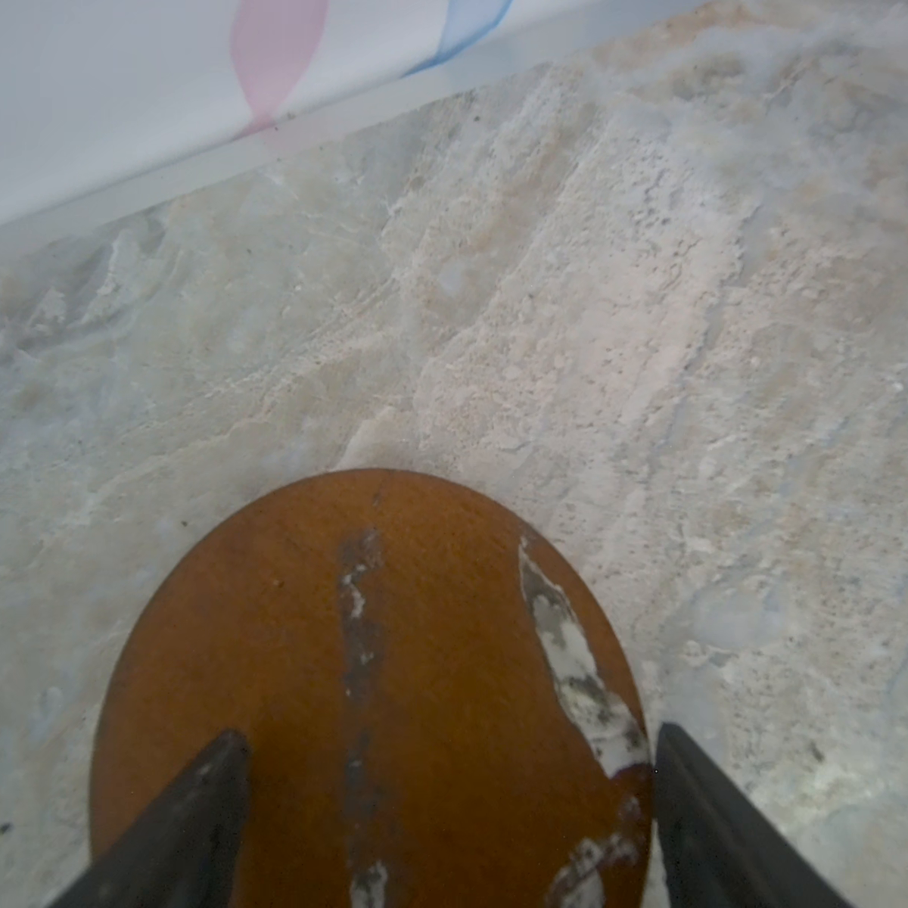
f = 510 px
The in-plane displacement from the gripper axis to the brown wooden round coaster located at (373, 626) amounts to 1.2 cm to the left and 2.2 cm up.
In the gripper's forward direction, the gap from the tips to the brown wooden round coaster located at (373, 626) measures 0.7 cm.
